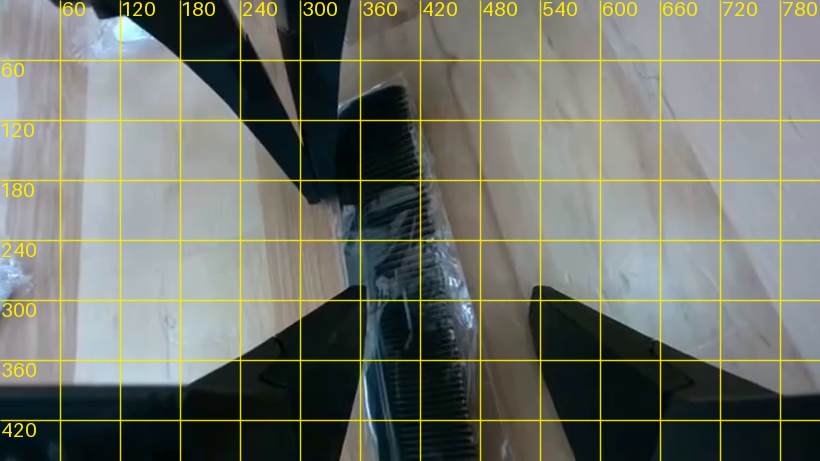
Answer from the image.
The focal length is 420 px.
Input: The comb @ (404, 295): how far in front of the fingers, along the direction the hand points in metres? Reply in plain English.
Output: Looking down the gripper's axis, the fingertips are behind the comb @ (404, 295) by 0.011 meters.
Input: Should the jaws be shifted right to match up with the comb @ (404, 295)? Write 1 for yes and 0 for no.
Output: 0
